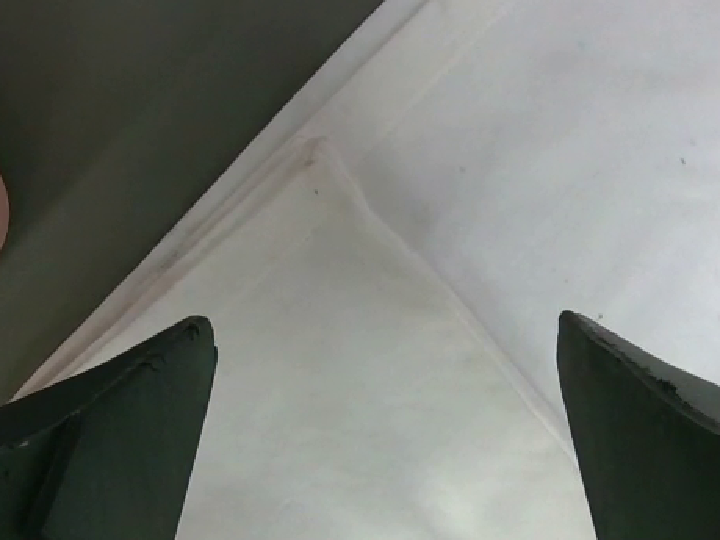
closer to camera (point <141, 182> vs point <83, 445>): Point <83, 445>
closer to camera (point <85, 537> vs point <603, 495>): Point <85, 537>
range to point <382, 118>: 0.20 meters
